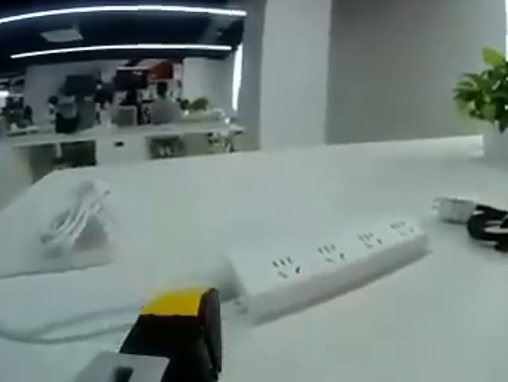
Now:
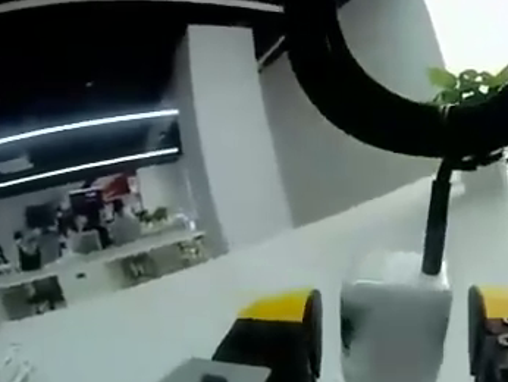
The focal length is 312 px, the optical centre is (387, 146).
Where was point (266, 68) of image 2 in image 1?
out of view
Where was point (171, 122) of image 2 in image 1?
[233, 22]
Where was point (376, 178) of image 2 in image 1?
[419, 120]
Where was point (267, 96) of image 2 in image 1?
[336, 20]
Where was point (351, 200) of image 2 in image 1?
[385, 137]
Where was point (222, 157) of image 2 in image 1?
[278, 66]
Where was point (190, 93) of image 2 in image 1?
[263, 0]
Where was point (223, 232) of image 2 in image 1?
[260, 132]
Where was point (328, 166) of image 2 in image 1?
[373, 100]
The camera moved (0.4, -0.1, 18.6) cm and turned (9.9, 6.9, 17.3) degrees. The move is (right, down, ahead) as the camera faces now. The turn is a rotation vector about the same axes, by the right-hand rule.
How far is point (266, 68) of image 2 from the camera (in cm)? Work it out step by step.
Same point in image 1: out of view, so can't triangulate
Depth ≈ 389.5 cm
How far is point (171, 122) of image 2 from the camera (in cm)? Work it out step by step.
Same point in image 1: (233, 22)
Lens distortion: too large to triangulate
Depth ≈ 410.2 cm
